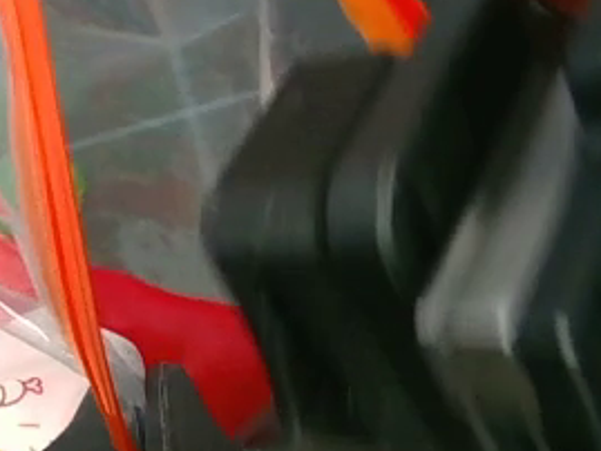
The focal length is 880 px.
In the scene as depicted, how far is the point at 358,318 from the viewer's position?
81 millimetres

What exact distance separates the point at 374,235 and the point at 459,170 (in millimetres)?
13

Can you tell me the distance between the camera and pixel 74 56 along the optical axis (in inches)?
11.93

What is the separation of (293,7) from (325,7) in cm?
1.1

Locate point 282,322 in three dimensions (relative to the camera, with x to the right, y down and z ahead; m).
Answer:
(-0.002, 0.009, 0.086)

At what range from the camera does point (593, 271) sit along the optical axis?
68mm

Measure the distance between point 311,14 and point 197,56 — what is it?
0.042 m

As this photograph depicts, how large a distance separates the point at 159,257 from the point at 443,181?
0.226 metres

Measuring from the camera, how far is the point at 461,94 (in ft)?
0.276

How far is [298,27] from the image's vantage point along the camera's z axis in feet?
1.012

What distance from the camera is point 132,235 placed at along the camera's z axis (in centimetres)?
29.9

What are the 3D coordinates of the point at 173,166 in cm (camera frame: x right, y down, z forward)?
(-4.4, -2.0, 30.3)

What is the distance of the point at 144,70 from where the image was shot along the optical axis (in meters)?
0.305

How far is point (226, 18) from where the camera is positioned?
1.009 ft

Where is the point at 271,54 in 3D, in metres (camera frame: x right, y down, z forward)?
(-0.011, -0.059, 0.307)

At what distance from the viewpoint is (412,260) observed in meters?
0.078
